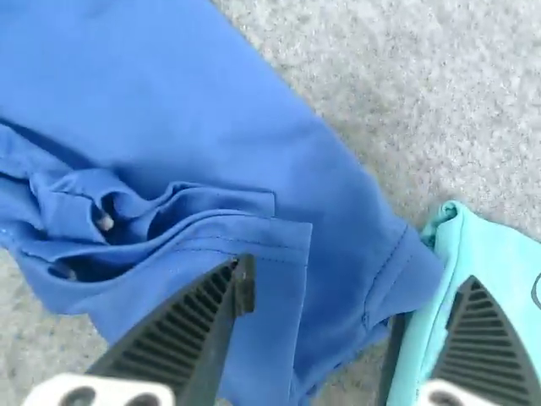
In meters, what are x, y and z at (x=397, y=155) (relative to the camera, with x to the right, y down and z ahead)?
(0.066, -0.027, 0.212)

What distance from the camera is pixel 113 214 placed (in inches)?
5.78

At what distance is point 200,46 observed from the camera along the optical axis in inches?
7.04

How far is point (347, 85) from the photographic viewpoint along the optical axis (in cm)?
20.3

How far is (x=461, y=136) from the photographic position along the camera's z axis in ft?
0.743

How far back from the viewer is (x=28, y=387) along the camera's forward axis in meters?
0.154

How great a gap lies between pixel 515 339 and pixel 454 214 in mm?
106

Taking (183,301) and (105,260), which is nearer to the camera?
(183,301)

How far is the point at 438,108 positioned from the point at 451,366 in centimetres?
17.4

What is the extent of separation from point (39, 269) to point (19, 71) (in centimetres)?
8.4

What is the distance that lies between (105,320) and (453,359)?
4.53 inches

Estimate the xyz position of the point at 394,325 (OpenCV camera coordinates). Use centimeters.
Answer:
(6.3, 6.7, 21.0)

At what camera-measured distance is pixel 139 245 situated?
14.0cm

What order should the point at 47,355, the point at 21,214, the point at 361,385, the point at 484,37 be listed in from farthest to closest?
the point at 484,37 → the point at 361,385 → the point at 47,355 → the point at 21,214

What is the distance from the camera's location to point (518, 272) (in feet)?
0.683

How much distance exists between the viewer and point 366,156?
0.674 feet

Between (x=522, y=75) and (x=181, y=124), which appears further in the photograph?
(x=522, y=75)

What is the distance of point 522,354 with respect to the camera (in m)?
0.082

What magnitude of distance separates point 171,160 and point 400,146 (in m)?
0.124

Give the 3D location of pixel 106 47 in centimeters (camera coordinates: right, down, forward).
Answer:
(-7.4, -6.7, 16.6)

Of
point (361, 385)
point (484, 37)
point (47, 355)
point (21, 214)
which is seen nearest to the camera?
point (21, 214)

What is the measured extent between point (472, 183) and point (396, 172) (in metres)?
0.053

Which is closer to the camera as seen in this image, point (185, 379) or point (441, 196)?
point (185, 379)
